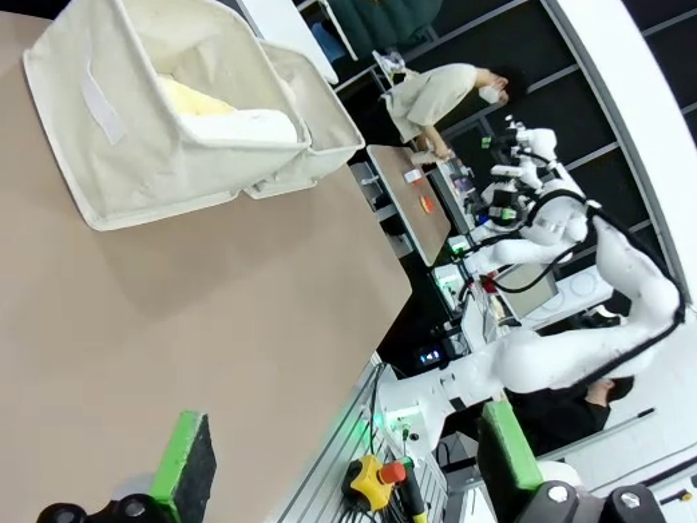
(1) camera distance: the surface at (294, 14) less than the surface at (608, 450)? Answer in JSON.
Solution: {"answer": true}
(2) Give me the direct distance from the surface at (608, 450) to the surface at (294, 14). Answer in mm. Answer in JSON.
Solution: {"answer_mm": 3478}
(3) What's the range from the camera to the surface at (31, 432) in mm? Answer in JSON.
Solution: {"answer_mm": 261}
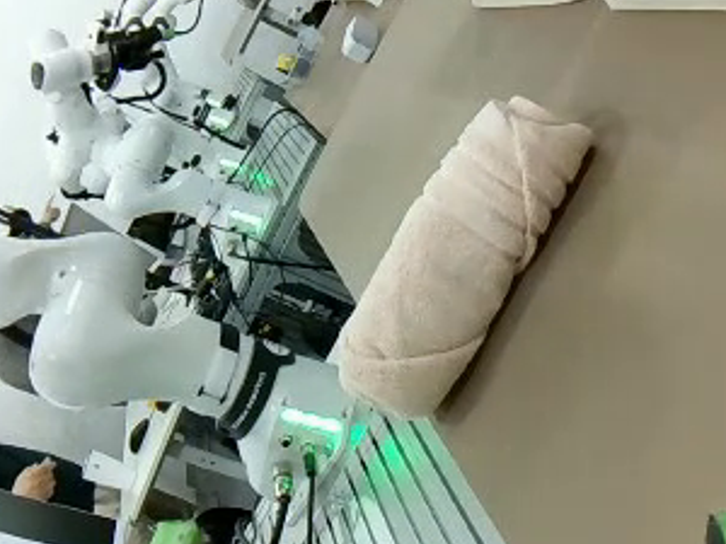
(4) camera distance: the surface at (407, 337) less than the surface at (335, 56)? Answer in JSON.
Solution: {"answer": true}
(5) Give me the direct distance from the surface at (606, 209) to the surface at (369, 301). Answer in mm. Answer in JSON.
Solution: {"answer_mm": 160}
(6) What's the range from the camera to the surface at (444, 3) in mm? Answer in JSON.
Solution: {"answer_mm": 1008}
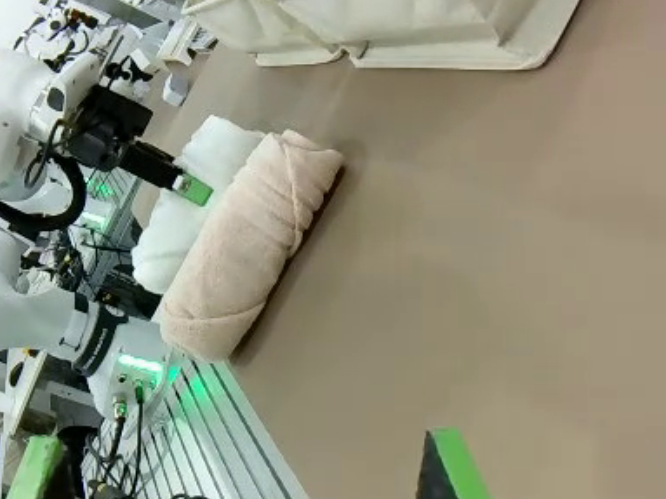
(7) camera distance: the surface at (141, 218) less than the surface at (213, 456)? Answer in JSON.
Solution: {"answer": false}
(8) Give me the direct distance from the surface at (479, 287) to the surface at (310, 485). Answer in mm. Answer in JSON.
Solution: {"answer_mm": 173}
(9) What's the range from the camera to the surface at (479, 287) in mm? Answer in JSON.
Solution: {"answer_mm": 371}
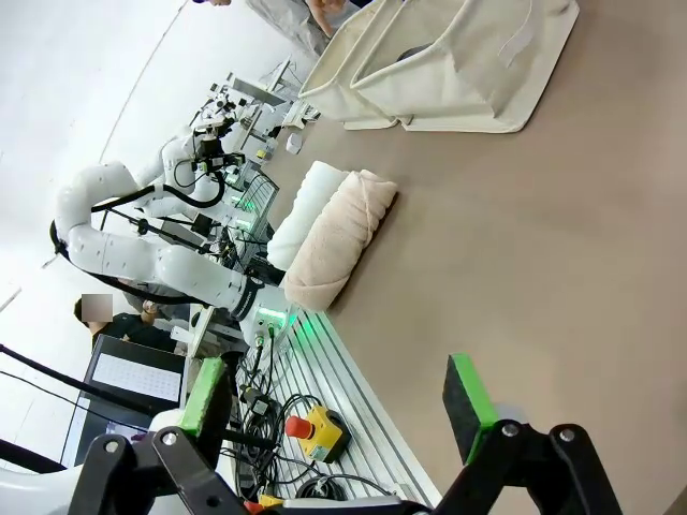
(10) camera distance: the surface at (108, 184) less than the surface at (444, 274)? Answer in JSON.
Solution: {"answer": false}
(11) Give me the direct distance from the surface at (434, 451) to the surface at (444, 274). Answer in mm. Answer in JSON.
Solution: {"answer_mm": 180}
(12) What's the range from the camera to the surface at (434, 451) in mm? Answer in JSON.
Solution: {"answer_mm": 310}
